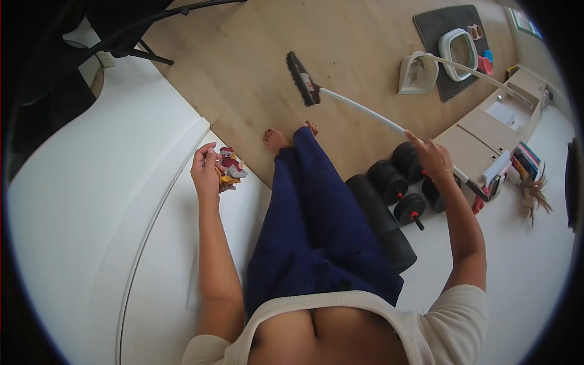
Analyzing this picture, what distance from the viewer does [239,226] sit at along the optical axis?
2.124 ft

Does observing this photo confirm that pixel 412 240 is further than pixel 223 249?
Yes

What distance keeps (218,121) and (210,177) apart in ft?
1.925

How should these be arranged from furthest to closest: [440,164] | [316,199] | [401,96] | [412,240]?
1. [401,96]
2. [412,240]
3. [316,199]
4. [440,164]

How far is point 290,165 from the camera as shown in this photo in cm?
73.2

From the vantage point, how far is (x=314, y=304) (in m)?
0.206

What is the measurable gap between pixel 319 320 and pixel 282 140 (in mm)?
793

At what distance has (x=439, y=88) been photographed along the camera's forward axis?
0.776m

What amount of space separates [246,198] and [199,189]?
44.2 centimetres

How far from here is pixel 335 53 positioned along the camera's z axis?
0.683 metres

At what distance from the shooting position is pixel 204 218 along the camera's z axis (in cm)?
32.9

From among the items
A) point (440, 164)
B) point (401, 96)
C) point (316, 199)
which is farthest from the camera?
point (401, 96)

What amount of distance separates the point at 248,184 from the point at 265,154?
20.1 cm

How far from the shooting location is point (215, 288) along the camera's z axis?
0.283m

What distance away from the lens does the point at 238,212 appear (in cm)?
68.9

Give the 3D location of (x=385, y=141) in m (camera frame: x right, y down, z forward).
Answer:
(0.530, -0.249, 0.964)

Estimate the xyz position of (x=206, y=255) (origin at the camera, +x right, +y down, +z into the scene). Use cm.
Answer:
(-16.7, 13.6, 31.3)

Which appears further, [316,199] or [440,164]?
[316,199]

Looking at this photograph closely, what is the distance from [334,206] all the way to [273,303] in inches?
13.44

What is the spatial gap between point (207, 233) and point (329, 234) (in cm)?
28.4

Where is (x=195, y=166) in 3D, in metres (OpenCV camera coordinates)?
(-0.198, -0.036, 0.339)

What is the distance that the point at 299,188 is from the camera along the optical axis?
2.009 feet
